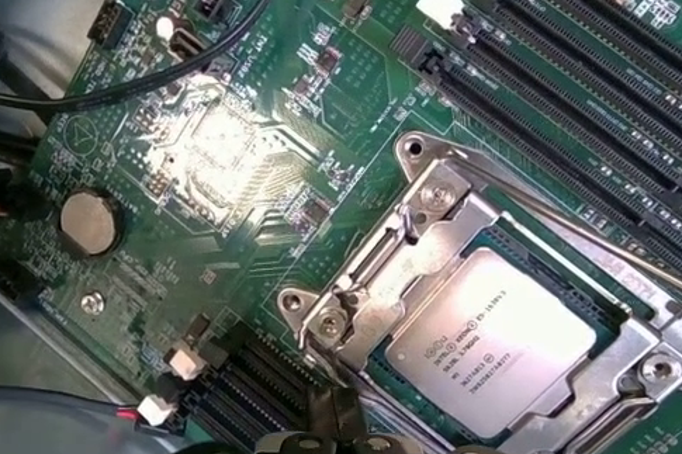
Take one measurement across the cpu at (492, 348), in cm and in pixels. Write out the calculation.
Actual span ≈ 4.3 cm
Opposite edges: (441, 410), (545, 287)
Span in pixels = √((545 − 441)² + (410 − 287)²) = 161 px
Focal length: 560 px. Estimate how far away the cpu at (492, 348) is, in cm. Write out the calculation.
Distance = focal length × actual span / span in pixels = 560 × 4.3 / 161 = 15.0 cm
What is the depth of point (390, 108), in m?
0.147
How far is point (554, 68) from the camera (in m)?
0.132
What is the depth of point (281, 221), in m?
0.162
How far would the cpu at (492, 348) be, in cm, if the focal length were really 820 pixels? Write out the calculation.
Distance = focal length × actual span / span in pixels = 820 × 4.3 / 161 = 21.9 cm
